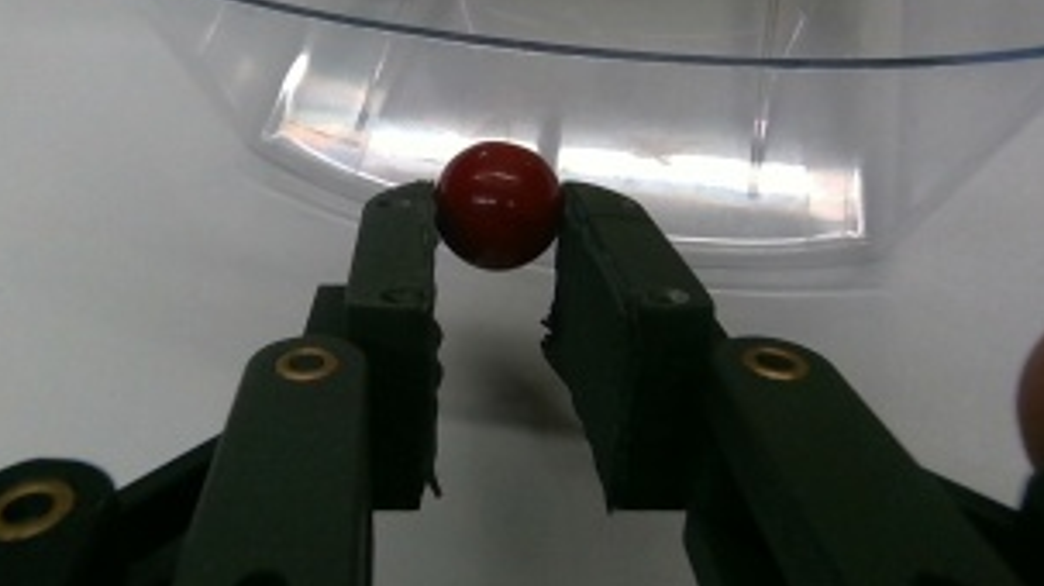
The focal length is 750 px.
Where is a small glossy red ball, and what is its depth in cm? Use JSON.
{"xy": [497, 201], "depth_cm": 9.4}
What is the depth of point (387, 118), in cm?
15.8
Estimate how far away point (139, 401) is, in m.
0.126
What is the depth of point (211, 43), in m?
0.180
